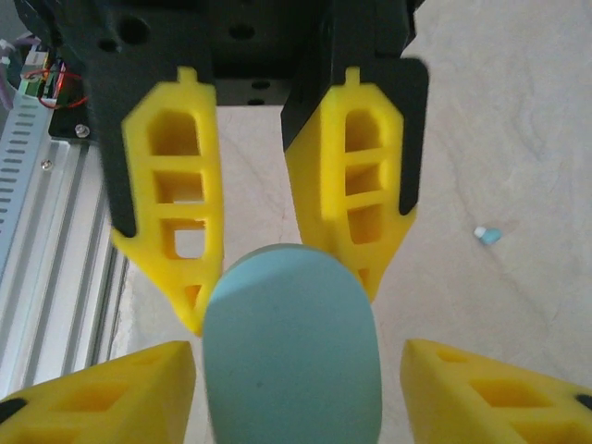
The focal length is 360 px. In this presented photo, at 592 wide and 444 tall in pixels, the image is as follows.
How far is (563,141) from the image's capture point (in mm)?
458

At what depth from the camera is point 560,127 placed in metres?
0.465

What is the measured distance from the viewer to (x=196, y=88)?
7.6 cm

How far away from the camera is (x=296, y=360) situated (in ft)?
0.258

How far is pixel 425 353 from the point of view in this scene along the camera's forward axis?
0.263ft

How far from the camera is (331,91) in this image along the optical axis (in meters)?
0.084

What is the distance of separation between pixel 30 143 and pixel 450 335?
0.476m

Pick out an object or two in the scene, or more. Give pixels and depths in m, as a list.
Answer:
- case (292, 351): 0.079 m

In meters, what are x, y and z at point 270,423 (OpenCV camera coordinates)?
(-0.004, 0.043, 0.077)

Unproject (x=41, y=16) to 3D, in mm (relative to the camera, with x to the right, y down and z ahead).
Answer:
(-219, -181, 315)

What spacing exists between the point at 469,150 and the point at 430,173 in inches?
2.52

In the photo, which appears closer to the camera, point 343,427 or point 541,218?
point 343,427

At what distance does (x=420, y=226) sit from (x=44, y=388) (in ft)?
1.256

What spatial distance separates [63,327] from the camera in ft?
1.073

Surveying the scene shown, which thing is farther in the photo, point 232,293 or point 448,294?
point 448,294

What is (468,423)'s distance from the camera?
6.0 centimetres

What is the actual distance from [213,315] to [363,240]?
1.77 inches

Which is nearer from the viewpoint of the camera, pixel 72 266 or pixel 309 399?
pixel 309 399
